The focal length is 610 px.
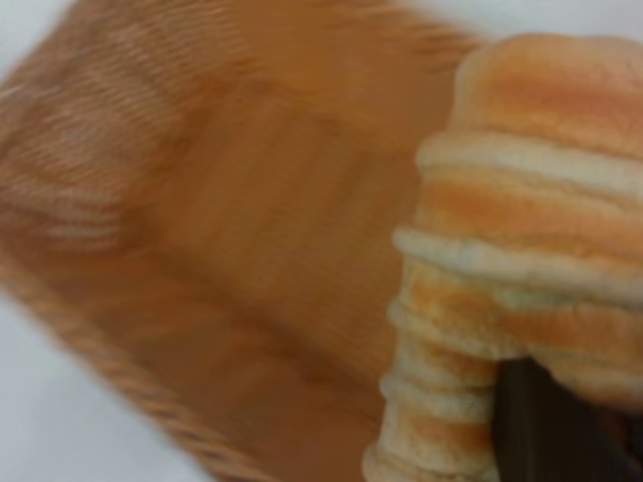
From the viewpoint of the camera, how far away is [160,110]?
0.341 meters

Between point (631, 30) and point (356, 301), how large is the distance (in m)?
0.193

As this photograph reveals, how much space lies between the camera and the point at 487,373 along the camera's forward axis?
0.317 feet

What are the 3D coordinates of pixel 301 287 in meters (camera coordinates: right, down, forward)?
(-0.007, 0.021, 0.315)

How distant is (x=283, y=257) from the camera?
1.052 feet

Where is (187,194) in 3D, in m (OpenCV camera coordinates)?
(-0.072, -0.029, 0.343)

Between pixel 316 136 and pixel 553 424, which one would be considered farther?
pixel 316 136

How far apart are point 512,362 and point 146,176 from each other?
0.289 metres

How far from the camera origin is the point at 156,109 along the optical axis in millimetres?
339

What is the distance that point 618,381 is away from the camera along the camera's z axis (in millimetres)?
89

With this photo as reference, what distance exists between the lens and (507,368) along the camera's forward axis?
96mm

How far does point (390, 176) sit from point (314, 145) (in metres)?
0.045

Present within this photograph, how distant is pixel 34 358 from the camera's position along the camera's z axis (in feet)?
1.123

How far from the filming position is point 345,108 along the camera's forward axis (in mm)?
324

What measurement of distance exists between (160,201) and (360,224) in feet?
0.381

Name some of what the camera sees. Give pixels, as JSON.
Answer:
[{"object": "bread", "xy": [523, 202]}]

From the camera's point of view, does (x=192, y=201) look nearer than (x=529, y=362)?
No
